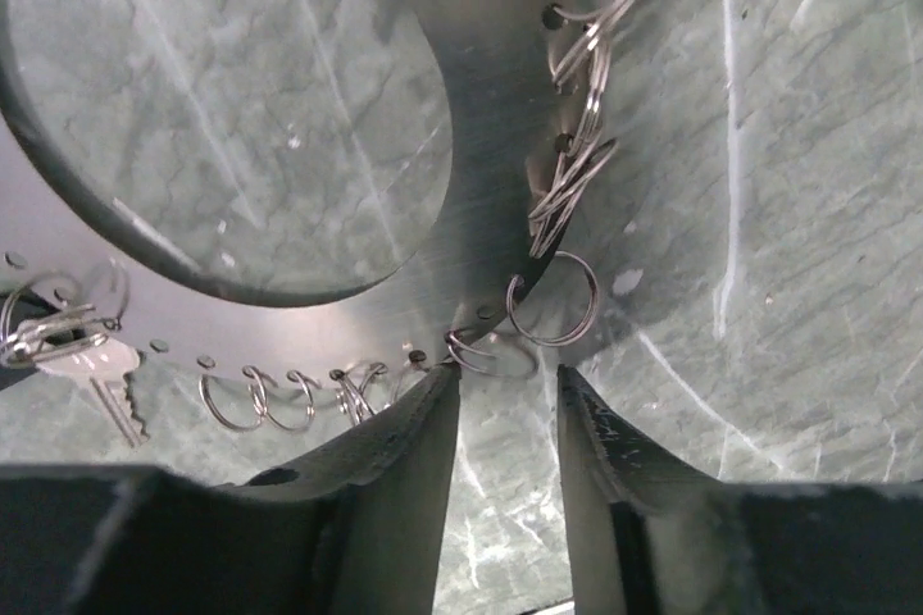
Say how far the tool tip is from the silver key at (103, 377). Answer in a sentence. The separation between the fingertips and the silver key at (103, 377) measures 0.113 metres.
